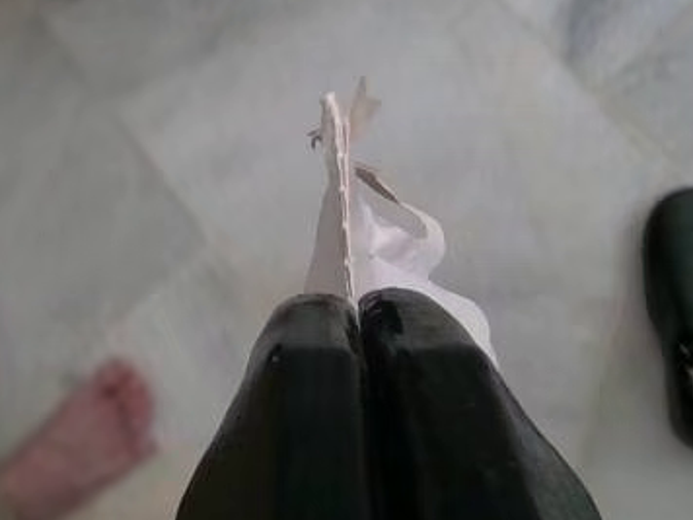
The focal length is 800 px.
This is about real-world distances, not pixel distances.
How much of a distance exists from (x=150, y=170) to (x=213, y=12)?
160 millimetres

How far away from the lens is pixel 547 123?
25.48 inches

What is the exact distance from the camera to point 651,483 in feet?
2.009

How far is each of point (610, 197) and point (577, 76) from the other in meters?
0.101

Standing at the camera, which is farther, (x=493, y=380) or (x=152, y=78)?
(x=152, y=78)

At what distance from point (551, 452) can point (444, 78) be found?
627 millimetres

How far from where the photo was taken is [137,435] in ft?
2.340

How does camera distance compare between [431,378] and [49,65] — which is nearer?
[431,378]

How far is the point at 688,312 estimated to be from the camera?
1.910ft

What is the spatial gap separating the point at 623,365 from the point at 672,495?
102 mm

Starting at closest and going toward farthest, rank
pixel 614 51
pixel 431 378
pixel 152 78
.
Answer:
pixel 431 378 < pixel 614 51 < pixel 152 78

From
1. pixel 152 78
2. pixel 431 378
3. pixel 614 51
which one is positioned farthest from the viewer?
pixel 152 78

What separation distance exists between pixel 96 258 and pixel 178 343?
0.121 m

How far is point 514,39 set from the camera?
0.660 m

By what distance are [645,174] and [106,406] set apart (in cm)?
50.1

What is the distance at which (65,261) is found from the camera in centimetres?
75.8

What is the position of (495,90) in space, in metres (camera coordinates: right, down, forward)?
(0.121, -0.140, 0.660)

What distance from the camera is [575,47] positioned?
0.648 m

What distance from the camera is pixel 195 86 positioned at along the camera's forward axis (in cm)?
73.6

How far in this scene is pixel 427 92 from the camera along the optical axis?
0.673 meters

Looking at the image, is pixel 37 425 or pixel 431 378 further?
pixel 37 425

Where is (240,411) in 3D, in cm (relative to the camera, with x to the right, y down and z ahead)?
(-0.9, 1.3, 7.0)

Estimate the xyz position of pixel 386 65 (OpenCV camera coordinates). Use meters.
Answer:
(0.033, -0.168, 0.686)
